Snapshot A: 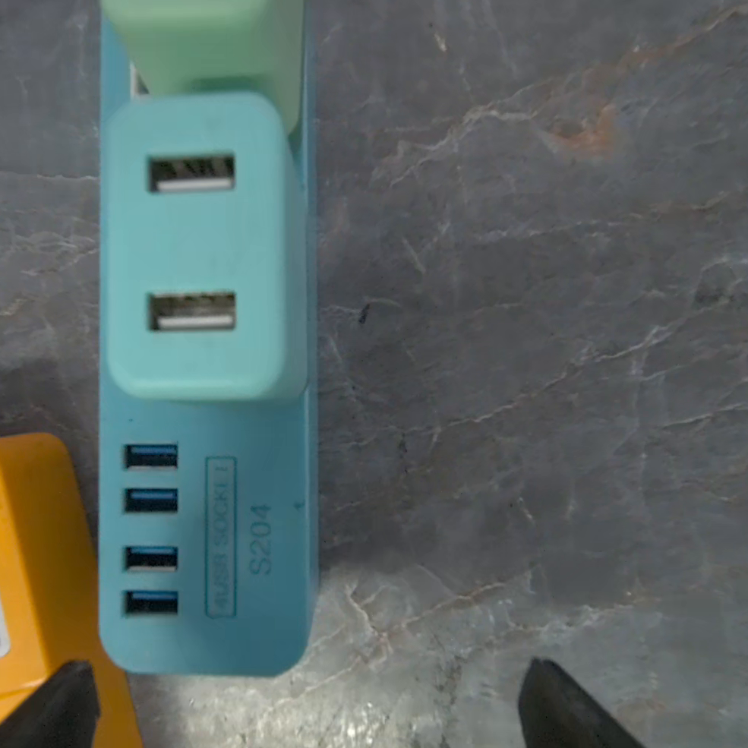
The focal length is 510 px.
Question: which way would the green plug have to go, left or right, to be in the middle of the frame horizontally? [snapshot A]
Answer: right

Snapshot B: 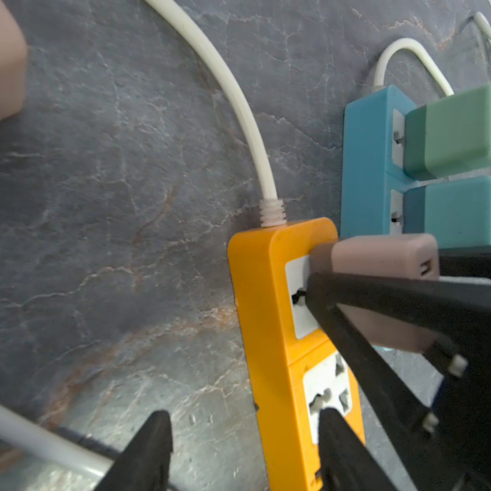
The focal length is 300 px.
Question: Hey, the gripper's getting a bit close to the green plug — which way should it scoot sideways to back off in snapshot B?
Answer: left

